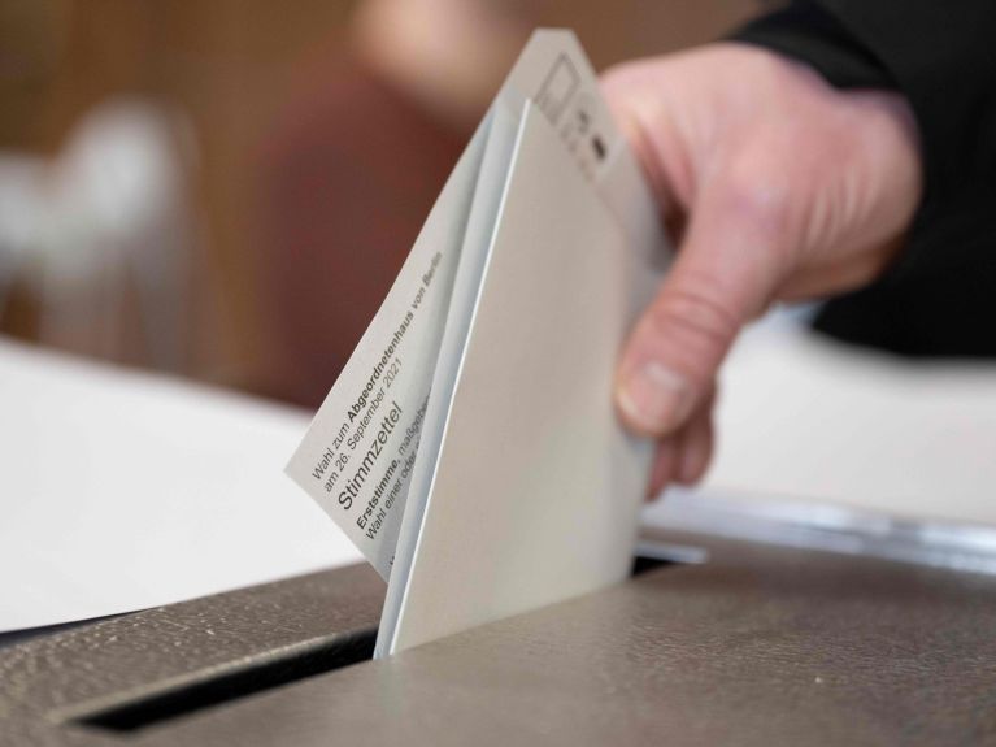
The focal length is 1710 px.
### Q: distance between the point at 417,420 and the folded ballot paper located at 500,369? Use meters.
0.032 m

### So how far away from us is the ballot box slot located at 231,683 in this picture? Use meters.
0.446 m

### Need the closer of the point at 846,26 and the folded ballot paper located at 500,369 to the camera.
the folded ballot paper located at 500,369

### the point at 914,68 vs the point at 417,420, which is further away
the point at 914,68

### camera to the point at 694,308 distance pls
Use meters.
0.622 m

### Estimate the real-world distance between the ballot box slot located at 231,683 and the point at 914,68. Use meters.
0.371 m

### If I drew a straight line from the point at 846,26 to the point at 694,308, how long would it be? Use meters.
0.129 m

